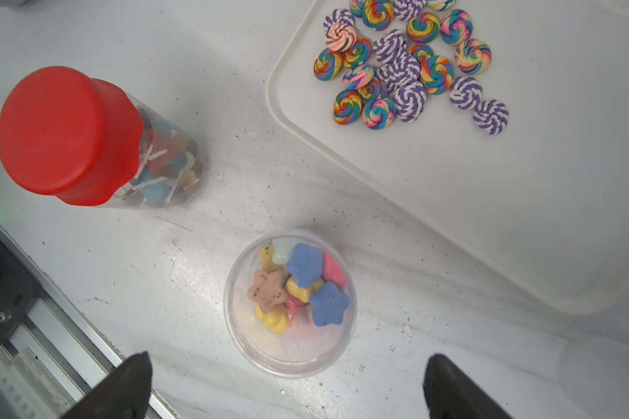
> Pushing it away from the image centre, which direction does the jar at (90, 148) go: right or left?
left
> Using clock directions with 12 straight ahead, is the jar nearer 9 o'clock or 3 o'clock for someone behind the camera facing the same way?
9 o'clock
